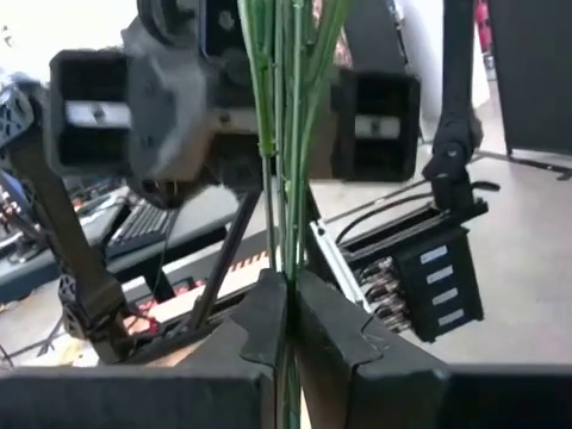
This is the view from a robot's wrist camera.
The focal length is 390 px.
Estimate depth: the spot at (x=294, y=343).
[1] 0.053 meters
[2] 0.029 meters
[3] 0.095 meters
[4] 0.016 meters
3
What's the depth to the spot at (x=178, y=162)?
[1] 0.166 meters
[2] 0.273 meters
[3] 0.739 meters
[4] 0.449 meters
1
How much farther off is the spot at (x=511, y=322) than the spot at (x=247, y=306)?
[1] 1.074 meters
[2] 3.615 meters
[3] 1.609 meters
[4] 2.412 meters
3
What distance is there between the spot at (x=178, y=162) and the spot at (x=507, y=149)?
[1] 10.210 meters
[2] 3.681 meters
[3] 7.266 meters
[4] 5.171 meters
2
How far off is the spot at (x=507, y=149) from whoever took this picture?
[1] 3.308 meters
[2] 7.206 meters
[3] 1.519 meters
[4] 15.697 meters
1
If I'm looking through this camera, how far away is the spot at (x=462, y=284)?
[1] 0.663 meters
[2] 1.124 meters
1
